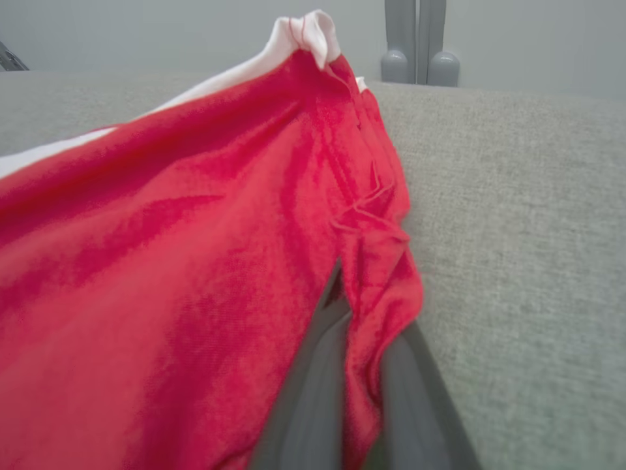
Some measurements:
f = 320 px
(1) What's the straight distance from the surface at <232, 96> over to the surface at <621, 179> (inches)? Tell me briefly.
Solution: It's about 7.4 in.
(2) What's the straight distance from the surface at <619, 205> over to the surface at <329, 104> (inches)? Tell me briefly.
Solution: It's about 5.4 in.
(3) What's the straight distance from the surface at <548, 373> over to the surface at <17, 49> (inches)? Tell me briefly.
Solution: It's about 41.6 in.
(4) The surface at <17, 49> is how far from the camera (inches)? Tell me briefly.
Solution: The depth is 28.9 in.
